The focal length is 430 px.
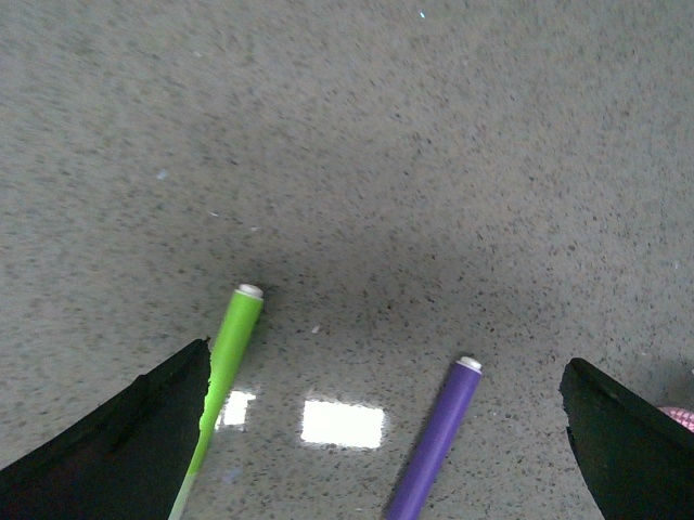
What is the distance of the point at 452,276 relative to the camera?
0.828 feet

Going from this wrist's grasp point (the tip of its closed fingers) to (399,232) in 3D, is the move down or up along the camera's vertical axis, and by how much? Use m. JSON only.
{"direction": "up", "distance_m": 0.041}

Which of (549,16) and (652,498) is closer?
(652,498)

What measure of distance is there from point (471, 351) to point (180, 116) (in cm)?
21.3

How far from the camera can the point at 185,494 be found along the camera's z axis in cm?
20.8

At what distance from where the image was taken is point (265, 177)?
24.5 cm

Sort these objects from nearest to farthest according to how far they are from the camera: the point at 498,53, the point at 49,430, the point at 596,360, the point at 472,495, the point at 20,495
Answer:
the point at 20,495, the point at 49,430, the point at 472,495, the point at 596,360, the point at 498,53

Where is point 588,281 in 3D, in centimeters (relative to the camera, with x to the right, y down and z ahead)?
(14.9, 0.9, 26.4)

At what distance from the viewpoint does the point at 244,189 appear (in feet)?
0.795

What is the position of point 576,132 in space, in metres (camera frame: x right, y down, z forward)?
(0.149, -0.087, 0.279)

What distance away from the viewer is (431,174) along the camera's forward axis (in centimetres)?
26.0

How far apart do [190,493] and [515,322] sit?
199 millimetres

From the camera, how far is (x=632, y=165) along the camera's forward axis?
11.09 inches

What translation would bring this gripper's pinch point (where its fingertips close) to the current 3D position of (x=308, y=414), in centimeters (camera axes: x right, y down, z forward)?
(-2.9, 5.7, 12.8)

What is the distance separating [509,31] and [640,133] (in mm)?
111

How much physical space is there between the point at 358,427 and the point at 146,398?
0.172 meters

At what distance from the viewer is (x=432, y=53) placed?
273 mm

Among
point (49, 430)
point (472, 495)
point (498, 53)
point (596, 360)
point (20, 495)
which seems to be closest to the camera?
point (20, 495)

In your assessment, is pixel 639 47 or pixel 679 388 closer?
pixel 679 388

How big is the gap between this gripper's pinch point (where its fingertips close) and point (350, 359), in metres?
0.139

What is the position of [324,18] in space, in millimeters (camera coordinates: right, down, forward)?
(-13, -153, 266)

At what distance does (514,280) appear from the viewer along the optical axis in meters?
0.257

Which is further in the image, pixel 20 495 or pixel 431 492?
pixel 431 492

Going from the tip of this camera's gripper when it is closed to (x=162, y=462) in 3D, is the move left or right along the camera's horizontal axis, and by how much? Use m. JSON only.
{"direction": "left", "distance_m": 0.041}

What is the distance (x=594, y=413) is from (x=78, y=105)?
27.5cm

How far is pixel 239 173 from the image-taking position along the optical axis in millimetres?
243

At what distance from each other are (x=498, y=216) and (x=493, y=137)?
0.051 metres
